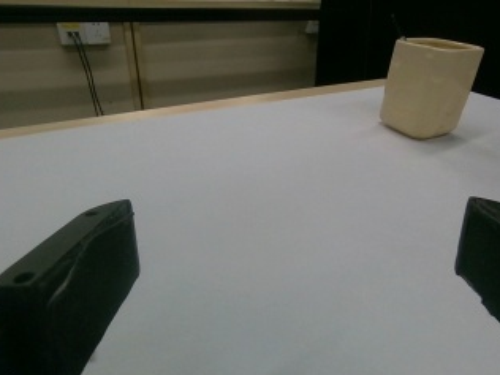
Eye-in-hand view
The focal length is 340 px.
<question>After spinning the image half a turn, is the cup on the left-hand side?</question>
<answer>yes</answer>
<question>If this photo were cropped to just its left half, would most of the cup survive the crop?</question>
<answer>no</answer>
